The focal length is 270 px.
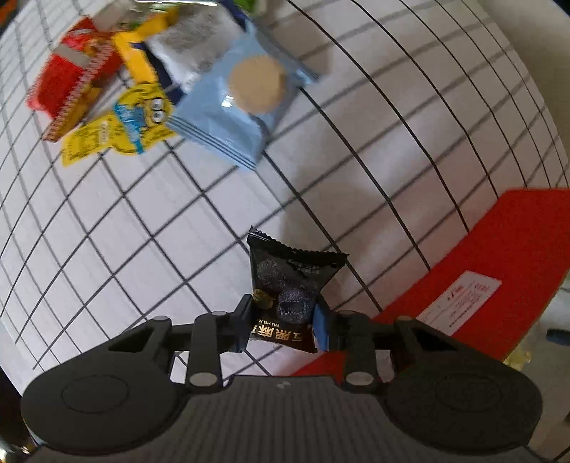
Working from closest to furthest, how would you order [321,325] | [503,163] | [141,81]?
[321,325]
[141,81]
[503,163]

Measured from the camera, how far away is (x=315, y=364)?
0.573 feet

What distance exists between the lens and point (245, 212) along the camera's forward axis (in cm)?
16.8

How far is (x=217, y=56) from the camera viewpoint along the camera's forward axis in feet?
0.426

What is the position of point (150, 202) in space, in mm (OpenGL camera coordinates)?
(-89, 24, -165)

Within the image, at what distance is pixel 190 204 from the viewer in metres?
0.166

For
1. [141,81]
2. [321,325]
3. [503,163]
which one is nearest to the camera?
[321,325]

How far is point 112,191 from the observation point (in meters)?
0.163

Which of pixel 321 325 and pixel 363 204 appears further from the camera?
pixel 363 204

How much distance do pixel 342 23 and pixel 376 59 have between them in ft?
0.131

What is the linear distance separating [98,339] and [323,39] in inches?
11.72

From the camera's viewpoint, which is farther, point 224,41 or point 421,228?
point 421,228

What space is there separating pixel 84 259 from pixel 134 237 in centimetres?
5.5

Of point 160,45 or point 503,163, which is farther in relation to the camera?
point 503,163

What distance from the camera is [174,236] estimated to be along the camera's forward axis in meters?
0.168

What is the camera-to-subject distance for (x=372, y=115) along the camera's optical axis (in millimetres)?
162

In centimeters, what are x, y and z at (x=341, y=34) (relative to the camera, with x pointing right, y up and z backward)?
(4.4, 15.2, -15.3)

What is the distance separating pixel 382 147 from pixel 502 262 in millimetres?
108

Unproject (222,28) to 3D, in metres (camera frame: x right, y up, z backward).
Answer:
(-0.038, 0.134, -0.130)

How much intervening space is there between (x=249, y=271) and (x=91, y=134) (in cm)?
15.3

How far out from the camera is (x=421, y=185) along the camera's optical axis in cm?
16.8

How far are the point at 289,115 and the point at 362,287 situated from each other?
4.90 inches

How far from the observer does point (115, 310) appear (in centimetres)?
17.3
